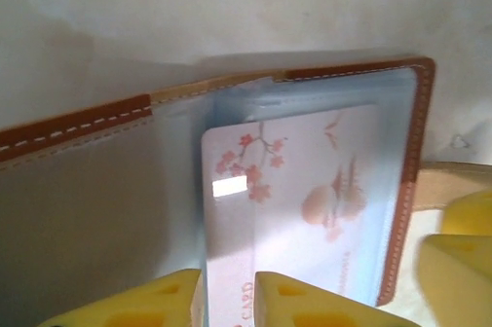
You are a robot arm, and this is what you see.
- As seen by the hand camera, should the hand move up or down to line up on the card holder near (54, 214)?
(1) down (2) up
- (2) up
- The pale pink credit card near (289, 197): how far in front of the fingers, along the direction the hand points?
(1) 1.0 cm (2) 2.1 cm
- (2) 2.1 cm
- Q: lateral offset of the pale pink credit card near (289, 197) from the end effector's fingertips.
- 1.7 cm to the right.
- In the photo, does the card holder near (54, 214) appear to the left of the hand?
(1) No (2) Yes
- (2) Yes
